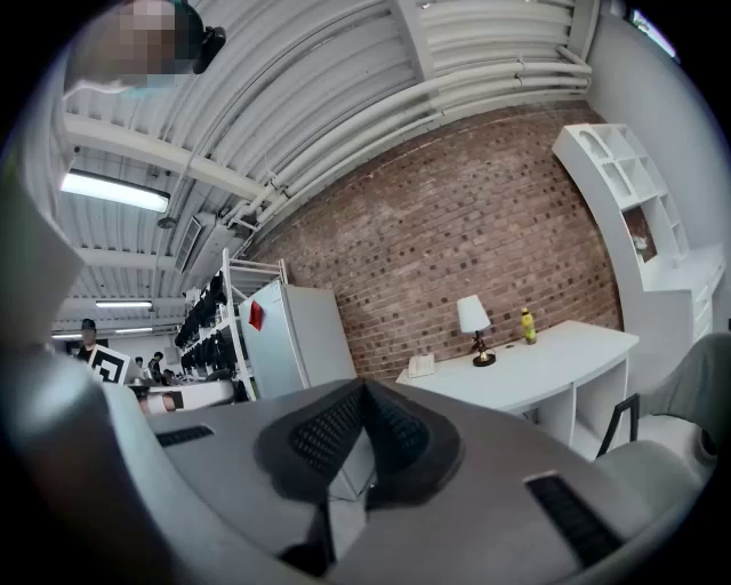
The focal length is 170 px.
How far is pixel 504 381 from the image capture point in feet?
1.946

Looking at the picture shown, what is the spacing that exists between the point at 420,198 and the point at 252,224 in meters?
1.862

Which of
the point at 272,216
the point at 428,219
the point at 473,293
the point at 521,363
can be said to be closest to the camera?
the point at 521,363

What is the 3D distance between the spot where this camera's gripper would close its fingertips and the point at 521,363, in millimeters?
974

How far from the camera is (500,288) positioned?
0.988 m

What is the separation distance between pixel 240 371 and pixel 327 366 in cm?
64.7

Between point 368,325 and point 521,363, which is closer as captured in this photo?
point 521,363

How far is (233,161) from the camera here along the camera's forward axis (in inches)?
49.18

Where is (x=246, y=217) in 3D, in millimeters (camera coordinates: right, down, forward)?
(-1421, -858, 1640)

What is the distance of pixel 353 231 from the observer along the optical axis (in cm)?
143.1

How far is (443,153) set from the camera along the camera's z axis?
1.146 meters

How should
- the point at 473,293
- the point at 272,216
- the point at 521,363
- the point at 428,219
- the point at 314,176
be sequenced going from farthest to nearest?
the point at 272,216
the point at 314,176
the point at 428,219
the point at 473,293
the point at 521,363

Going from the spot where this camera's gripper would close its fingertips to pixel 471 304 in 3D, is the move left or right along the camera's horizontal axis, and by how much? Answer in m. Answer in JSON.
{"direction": "right", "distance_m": 0.544}

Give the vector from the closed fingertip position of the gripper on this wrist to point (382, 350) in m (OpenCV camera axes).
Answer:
(0.102, 0.395, 1.183)

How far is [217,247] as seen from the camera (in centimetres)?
178.2

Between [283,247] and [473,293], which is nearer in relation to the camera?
[473,293]

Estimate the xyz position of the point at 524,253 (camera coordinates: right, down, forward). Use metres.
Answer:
(1.053, -0.266, 0.923)

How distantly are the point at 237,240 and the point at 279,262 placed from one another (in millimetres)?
876

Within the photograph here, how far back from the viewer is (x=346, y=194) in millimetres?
1484

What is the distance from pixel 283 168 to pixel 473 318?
2.155 m

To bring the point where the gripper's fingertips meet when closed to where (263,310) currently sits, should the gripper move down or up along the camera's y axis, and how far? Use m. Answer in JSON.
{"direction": "down", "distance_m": 0.056}

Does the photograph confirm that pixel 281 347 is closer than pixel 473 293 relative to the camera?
Yes

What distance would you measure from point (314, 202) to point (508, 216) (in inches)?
68.60

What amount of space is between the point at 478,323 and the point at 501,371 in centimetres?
26.9

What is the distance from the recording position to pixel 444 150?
1.141 meters

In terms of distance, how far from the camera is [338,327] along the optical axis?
1308 millimetres

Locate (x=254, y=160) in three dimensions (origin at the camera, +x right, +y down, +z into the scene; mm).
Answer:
(-1184, -1350, 1311)
